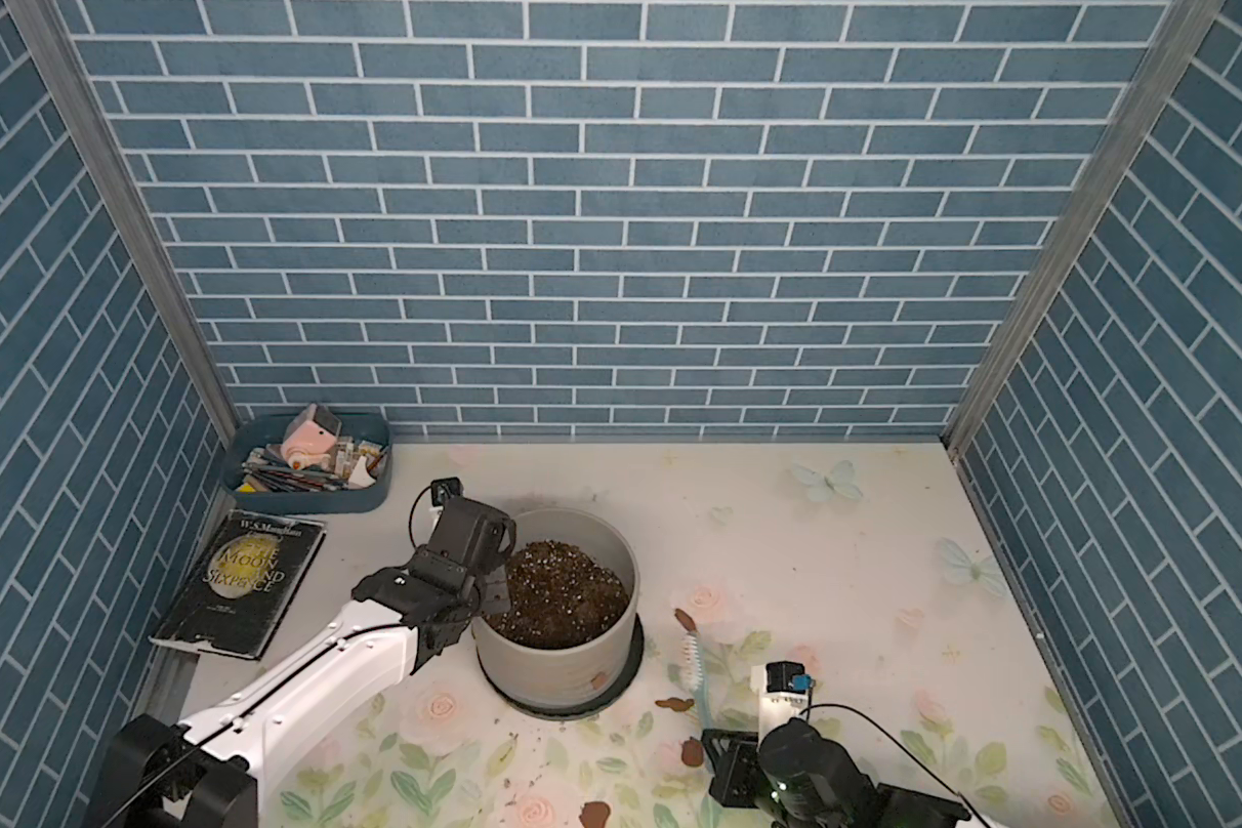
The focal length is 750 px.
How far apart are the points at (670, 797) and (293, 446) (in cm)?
72.9
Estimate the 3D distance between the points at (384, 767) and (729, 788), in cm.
41.1
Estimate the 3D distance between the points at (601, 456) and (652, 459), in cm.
8.3
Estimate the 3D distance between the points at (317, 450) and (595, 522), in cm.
47.8
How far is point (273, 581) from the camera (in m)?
1.03
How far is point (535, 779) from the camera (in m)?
0.88
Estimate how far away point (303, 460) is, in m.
1.13
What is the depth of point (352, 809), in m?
0.86
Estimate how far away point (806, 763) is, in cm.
61.4
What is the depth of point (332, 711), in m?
0.53
